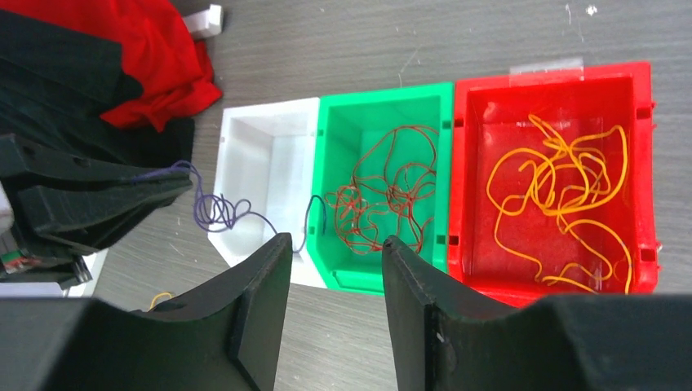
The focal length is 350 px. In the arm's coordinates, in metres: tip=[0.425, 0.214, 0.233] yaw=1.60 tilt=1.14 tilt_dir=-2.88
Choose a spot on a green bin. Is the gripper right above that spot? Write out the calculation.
Green bin: at (356, 279)
Spot straight below the gripper: (435, 260)
Error right in the picture ≈ -0.068 m
Error up in the picture ≈ -0.017 m
Picture right, in the arm's axes = (cos(yaw), sin(yaw)) = (cos(1.60), sin(1.60)) = (-0.029, 1.000)
Picture up, in the arm's axes = (-sin(yaw), cos(yaw)) = (-1.000, -0.029)
Move = error right * picture right + error up * picture up = -0.068 * (-0.029, 1.000) + (-0.017) * (-1.000, -0.029) = (0.019, -0.068) m
Target = tip + move = (0.425, 0.214) + (0.019, -0.068) = (0.444, 0.146) m
Distance to move = sqrt(0.019^2 + (-0.068)^2) = 0.071 m
Lined up (within 0.02 m)? 0.071 >= 0.02, so no
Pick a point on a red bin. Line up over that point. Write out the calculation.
Red bin: at (645, 163)
Spot straight below the gripper: (435, 260)
Error right in the picture ≈ 0.147 m
Error up in the picture ≈ 0.053 m
Picture right, in the arm's axes = (cos(yaw), sin(yaw)) = (cos(1.60), sin(1.60)) = (-0.029, 1.000)
Picture up, in the arm's axes = (-sin(yaw), cos(yaw)) = (-1.000, -0.029)
Move = error right * picture right + error up * picture up = 0.147 * (-0.029, 1.000) + 0.053 * (-1.000, -0.029) = (-0.057, 0.145) m
Target = tip + move = (0.425, 0.214) + (-0.057, 0.145) = (0.368, 0.359) m
Distance to move = sqrt((-0.057)^2 + 0.145^2) = 0.156 m
Lined up to begin with (within 0.02 m)? 0.156 >= 0.02, so no
